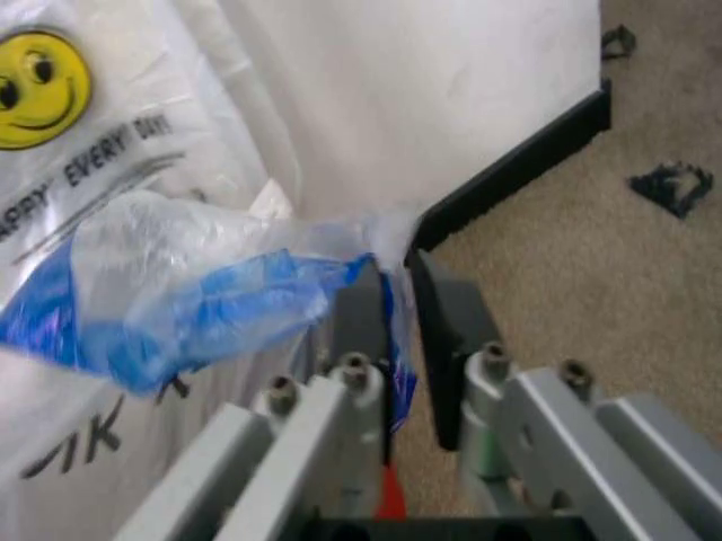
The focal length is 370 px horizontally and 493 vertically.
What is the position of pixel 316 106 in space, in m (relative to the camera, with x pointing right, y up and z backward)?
(-0.043, 0.132, -0.386)

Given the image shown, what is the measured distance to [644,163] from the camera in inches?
16.95

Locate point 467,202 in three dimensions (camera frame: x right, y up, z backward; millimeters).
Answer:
(146, 70, -483)

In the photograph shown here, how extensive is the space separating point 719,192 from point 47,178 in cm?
65.4

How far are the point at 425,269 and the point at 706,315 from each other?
0.364 metres

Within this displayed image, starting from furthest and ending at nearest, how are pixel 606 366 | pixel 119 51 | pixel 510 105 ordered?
pixel 510 105, pixel 606 366, pixel 119 51

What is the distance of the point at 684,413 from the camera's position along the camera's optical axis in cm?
30.4

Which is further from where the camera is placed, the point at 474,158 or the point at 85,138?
the point at 474,158

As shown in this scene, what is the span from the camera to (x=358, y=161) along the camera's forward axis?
1.403ft

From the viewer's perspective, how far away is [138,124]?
31.2 centimetres

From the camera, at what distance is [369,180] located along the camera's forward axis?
0.444 metres

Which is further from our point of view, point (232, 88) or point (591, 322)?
point (591, 322)

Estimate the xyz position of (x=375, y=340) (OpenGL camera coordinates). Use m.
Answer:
(0.005, -0.013, -0.092)

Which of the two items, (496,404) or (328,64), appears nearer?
(496,404)

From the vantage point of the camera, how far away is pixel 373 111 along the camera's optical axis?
0.403 m

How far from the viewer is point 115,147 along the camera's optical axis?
329 mm

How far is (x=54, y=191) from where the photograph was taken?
0.327 meters

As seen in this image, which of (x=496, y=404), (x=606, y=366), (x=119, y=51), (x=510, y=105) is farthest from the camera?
(x=510, y=105)

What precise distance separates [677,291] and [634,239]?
0.196 feet

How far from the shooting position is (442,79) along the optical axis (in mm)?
402

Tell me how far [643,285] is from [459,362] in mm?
383

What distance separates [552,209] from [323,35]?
0.317m

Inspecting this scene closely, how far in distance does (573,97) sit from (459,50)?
0.173 meters
